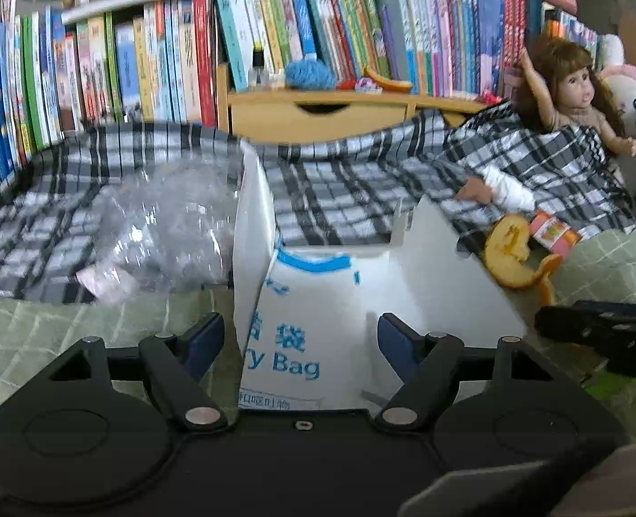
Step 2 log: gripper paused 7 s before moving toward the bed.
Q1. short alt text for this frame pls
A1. Gripper over an open white box on a bed

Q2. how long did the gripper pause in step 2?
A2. It paused for 7 s.

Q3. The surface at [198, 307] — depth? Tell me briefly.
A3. Roughly 189mm.

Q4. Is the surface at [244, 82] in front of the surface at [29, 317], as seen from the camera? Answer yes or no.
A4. No

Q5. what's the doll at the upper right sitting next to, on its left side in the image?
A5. A shelf of books

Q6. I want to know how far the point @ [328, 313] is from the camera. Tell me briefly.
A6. Approximately 182mm.

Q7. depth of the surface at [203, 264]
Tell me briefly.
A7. Somewhere near 204mm.

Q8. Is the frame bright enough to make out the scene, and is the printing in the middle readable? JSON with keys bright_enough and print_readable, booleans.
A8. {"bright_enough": true, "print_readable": true}

